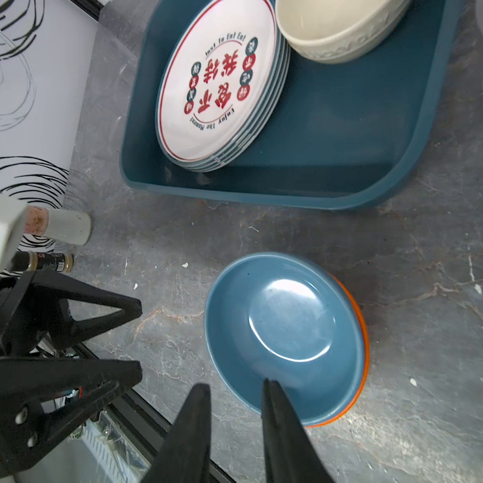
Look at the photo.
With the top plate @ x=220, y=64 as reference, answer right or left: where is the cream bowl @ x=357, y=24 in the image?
right
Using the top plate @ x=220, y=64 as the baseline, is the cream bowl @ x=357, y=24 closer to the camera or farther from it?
closer
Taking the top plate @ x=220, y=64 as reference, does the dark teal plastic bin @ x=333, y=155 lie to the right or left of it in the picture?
right
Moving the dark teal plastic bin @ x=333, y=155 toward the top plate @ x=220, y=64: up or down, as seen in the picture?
up
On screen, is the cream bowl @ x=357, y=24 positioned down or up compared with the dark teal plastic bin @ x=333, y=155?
up
